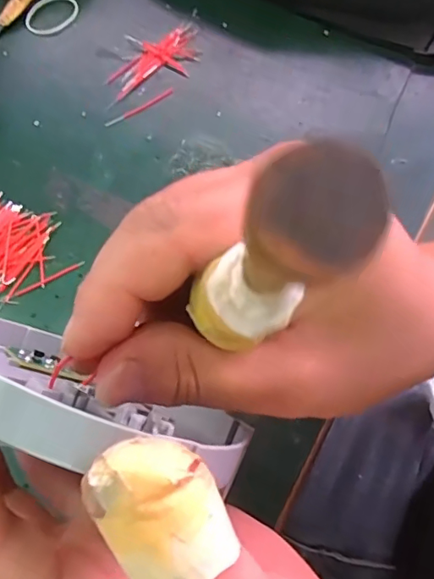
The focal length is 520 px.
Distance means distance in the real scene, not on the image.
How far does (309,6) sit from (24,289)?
29.0 cm

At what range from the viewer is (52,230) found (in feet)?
1.074

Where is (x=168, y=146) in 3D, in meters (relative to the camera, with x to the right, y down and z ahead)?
(-0.033, -0.097, 0.356)

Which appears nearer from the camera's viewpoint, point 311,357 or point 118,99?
point 311,357

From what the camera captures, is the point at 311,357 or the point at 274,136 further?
the point at 274,136

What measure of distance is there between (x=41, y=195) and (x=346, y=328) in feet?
0.848

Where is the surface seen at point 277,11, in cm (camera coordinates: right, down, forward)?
(4.5, -20.9, 40.4)

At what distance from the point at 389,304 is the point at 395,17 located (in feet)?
1.048

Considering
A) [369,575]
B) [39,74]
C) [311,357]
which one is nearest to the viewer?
[311,357]

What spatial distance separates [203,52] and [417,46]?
0.150 meters

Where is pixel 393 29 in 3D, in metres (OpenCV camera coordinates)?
(0.126, -0.185, 0.387)

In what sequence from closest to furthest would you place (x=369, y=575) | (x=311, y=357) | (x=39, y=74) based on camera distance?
(x=311, y=357), (x=369, y=575), (x=39, y=74)

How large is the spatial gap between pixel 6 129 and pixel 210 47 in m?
0.158

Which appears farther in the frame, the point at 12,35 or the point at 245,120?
the point at 12,35

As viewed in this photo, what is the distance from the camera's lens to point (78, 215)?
1.093 feet

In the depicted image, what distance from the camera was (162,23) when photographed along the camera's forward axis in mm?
404

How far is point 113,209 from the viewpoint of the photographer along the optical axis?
0.335 metres

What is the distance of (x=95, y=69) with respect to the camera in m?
0.382

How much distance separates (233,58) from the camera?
1.261 feet

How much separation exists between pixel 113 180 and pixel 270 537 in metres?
0.244

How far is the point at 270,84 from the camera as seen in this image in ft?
1.224

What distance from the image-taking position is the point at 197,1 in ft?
1.385

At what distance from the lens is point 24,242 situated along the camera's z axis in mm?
321
